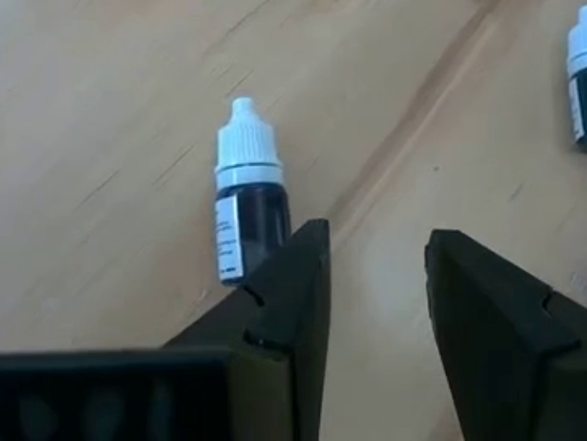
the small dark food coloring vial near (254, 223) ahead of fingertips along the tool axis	1.9 centimetres
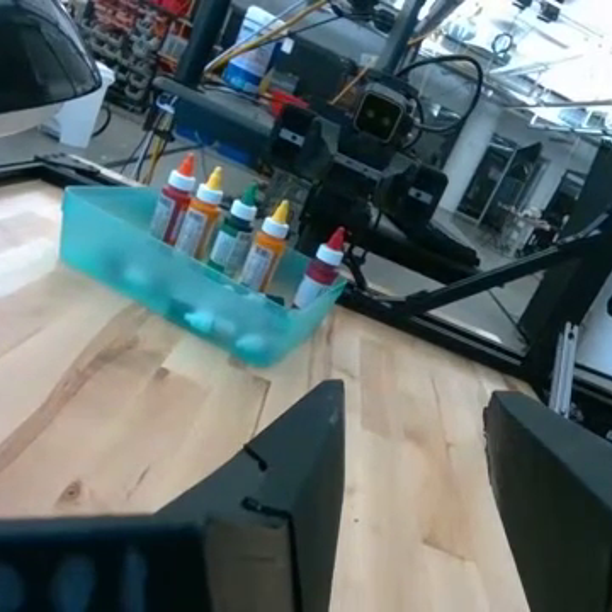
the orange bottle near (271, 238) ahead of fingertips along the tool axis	38.0 centimetres
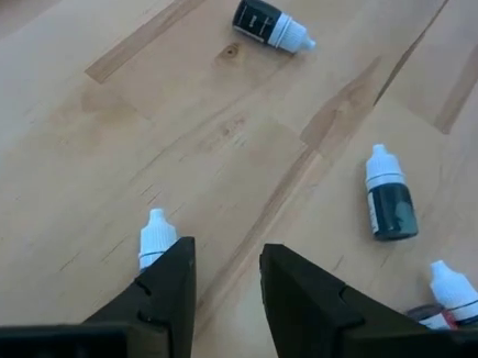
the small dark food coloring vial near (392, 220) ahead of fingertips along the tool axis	5.2 centimetres
